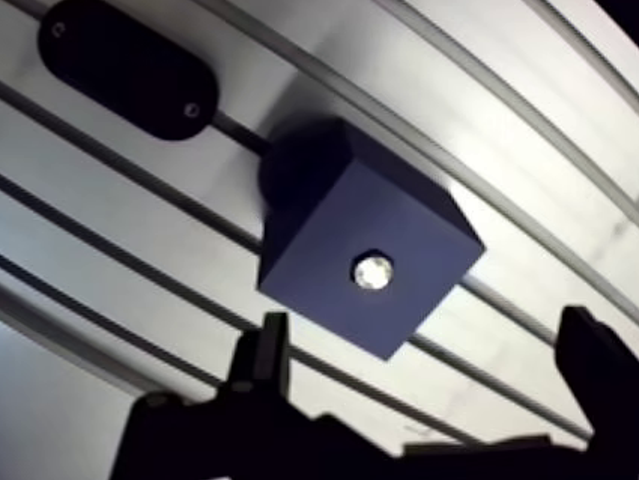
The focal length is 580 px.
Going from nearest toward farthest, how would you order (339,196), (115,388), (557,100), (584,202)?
(339,196) → (557,100) → (584,202) → (115,388)

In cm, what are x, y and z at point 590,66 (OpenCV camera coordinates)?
(14.8, -9.6, 28.2)

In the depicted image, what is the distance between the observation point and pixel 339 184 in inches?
9.25

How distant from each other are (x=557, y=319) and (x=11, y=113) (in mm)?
357

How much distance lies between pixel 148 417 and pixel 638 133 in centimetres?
30.8

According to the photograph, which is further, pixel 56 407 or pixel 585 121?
pixel 56 407

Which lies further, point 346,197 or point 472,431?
point 472,431

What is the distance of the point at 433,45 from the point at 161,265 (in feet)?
0.637

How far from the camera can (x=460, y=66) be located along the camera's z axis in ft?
0.939

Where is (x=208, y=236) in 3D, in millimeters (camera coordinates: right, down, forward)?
(-62, -2, 321)

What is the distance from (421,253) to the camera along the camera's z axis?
25.1 cm

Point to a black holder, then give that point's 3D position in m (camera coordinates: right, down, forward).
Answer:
(130, 63), at (-0.093, -0.087, 0.263)

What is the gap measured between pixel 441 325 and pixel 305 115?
0.509 ft

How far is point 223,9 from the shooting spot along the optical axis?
274 millimetres

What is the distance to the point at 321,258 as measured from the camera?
0.819 ft

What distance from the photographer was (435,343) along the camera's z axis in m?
0.366

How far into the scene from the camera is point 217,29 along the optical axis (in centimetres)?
27.2

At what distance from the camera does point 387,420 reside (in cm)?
38.6

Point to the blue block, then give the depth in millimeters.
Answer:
(322, 249), 248 millimeters
